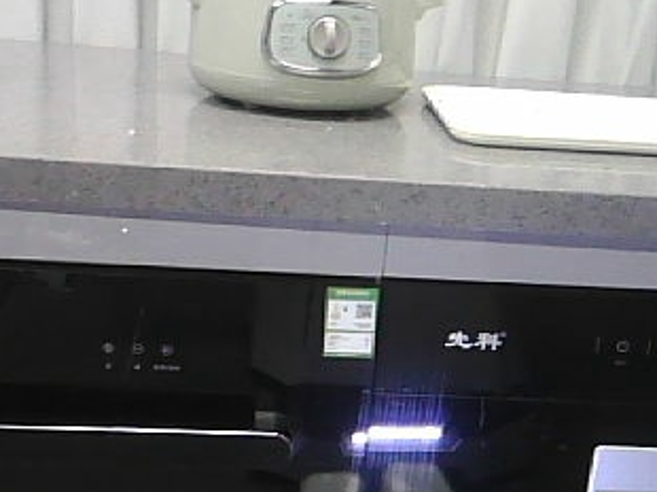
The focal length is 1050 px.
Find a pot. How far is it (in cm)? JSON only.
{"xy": [314, 39], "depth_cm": 102.3}
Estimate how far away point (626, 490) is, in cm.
99.5
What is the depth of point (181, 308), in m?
0.898
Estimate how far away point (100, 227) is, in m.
0.866
